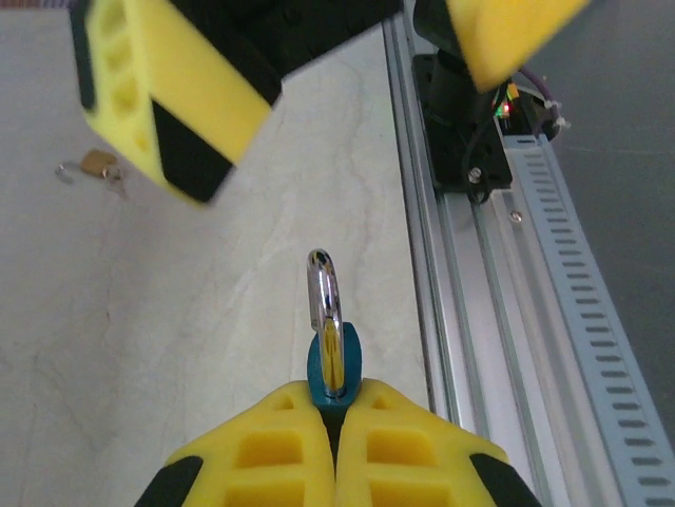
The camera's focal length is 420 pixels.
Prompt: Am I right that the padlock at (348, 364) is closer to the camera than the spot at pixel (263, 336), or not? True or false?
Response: True

